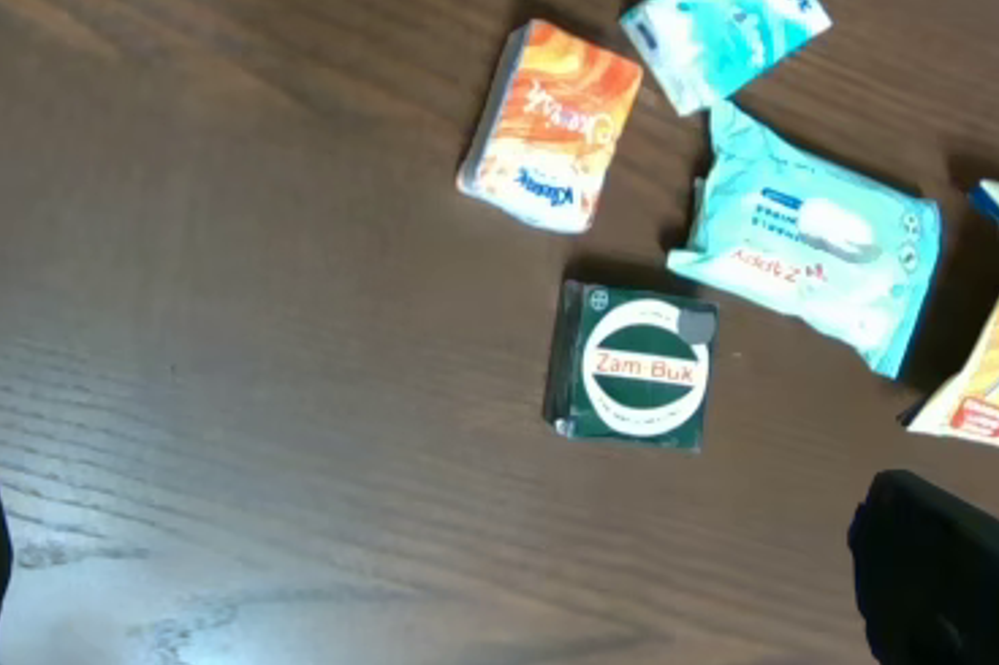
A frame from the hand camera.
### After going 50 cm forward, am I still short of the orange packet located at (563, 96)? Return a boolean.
False

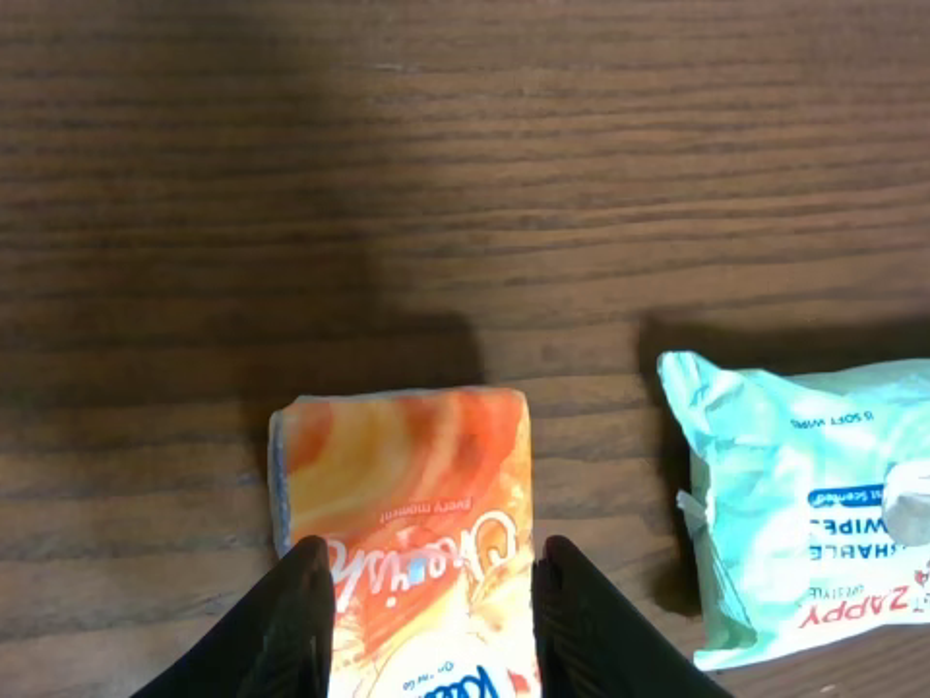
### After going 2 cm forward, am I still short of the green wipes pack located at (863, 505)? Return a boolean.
True

